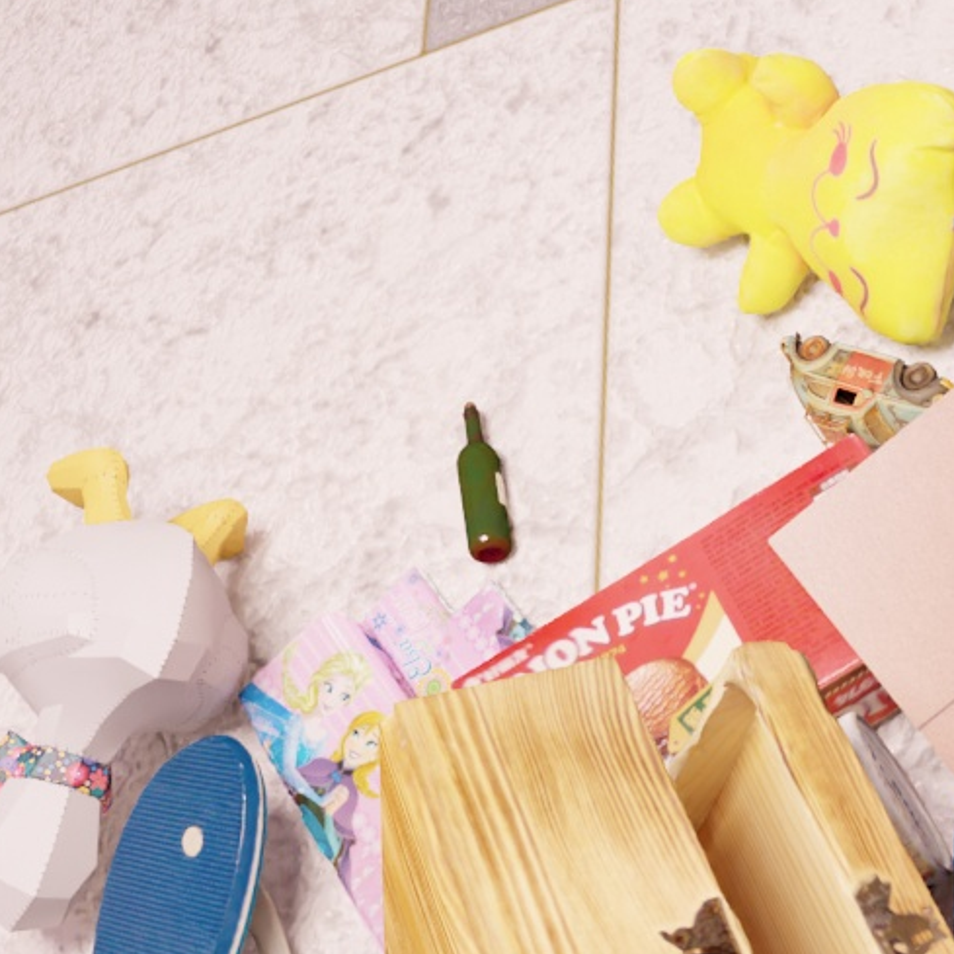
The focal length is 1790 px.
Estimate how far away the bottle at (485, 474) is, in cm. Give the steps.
Edges: (473, 403), (495, 564)
True span ≈ 9.1 cm
Span in the image = √((495 - 473)² + (564 - 403)²) = 162 px
Depth = focal length · true span / span in the image = 1790 · 9.1 / 162 = 100.5 cm
